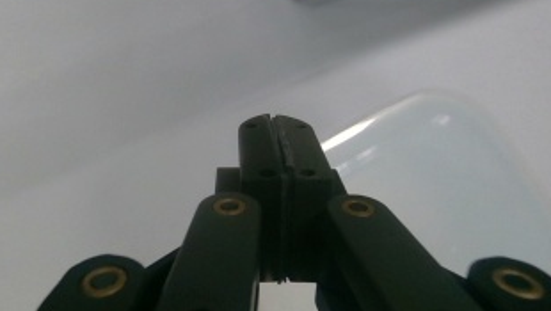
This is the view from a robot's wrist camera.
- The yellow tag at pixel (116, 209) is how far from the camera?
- I can't spot any yellow tag.
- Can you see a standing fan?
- No
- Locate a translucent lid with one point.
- (438, 176)
